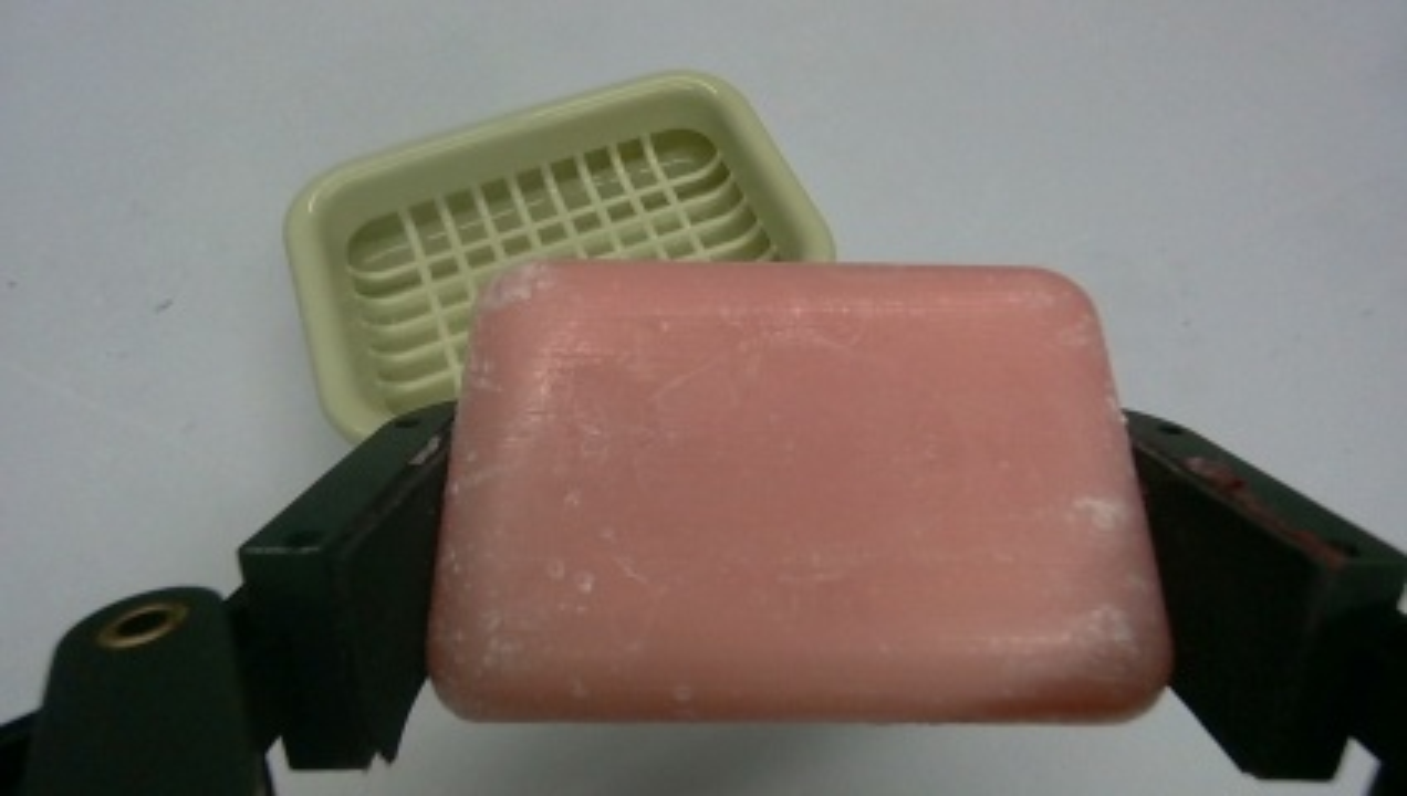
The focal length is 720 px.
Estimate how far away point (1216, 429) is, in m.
0.19
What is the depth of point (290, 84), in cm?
23.5
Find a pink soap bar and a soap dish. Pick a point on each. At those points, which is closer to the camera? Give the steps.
Pink soap bar: pixel (794, 505), depth ~ 7.1 cm
Soap dish: pixel (638, 174), depth ~ 20.0 cm
Comparison: 7.1 < 20.0
Closer to the camera: pink soap bar
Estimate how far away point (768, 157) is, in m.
0.18
